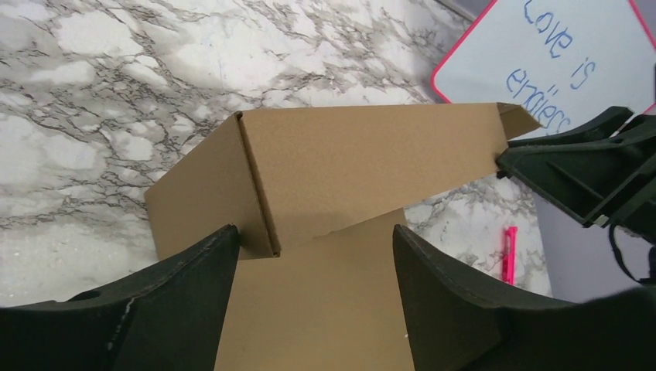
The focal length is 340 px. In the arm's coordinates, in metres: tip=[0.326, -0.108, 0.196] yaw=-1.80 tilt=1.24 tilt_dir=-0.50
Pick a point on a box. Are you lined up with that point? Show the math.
Box: at (306, 174)
Where the gripper would land if it went straight down: (314, 231)
Error right in the image ~ -0.005 m
Error up in the image ~ 0.026 m
Image right, in the arm's axes = (cos(yaw), sin(yaw)) = (cos(-1.80), sin(-1.80)) = (-0.227, -0.974)
Image up, in the arm's axes = (-sin(yaw), cos(yaw)) = (0.974, -0.227)
Move = error right * image right + error up * image up = -0.005 * (-0.227, -0.974) + 0.026 * (0.974, -0.227) = (0.026, -0.001) m
Target = tip + move = (0.326, -0.108) + (0.026, -0.001) = (0.352, -0.109) m
Distance to move = sqrt(0.026**2 + (-0.001)**2) = 0.026 m
Lined up (within 0.02 m)? 0.026 >= 0.02, so no
